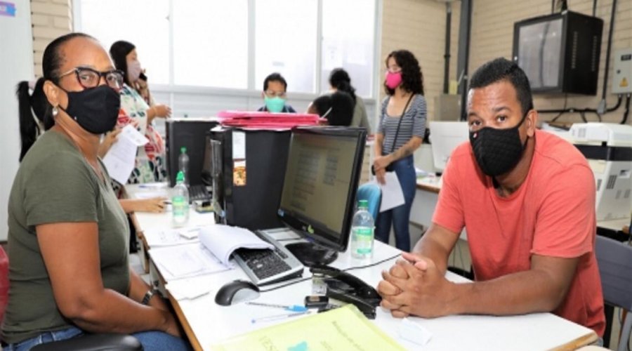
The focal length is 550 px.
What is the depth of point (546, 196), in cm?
141.0
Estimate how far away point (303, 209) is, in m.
1.693
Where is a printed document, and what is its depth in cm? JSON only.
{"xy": [185, 261], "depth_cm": 158.1}
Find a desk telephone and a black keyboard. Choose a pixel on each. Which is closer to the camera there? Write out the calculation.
Desk telephone: pixel (349, 289), depth ≈ 136.2 cm
Black keyboard: pixel (268, 262), depth ≈ 150.5 cm
Depths: 136.2 < 150.5
Answer: desk telephone
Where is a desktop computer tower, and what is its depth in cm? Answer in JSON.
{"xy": [249, 175], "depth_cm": 186.3}
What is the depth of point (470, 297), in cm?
126.4
